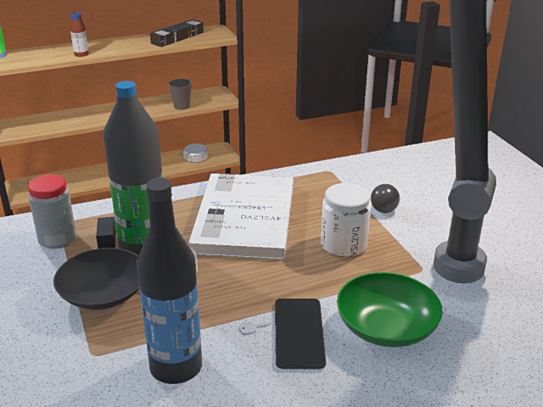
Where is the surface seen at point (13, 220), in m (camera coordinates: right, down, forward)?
(-0.486, 0.033, 1.320)

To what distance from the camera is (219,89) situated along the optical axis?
7.956ft

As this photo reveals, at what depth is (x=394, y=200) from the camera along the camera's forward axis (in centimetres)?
131.4

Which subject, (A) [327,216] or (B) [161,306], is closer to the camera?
(B) [161,306]

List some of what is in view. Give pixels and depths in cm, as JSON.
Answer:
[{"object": "bottle", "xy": [131, 165], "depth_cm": 110.7}, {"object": "ball", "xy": [385, 197], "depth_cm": 131.0}]

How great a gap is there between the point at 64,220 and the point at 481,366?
726mm

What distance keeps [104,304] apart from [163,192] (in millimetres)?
307

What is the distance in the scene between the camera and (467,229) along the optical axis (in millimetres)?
1123

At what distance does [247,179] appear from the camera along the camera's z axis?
140.6cm

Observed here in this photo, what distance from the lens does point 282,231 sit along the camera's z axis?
124.8cm

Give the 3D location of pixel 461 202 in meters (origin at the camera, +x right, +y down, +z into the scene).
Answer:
(0.296, -0.002, 1.092)

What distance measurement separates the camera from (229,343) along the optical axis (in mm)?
1041

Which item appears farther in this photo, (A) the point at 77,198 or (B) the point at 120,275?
(A) the point at 77,198

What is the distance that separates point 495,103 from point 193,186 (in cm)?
72.9

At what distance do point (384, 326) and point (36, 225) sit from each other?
0.619m

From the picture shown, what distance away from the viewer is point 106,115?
224.0 cm

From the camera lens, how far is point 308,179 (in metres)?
1.455

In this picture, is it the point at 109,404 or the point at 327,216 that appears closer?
the point at 109,404
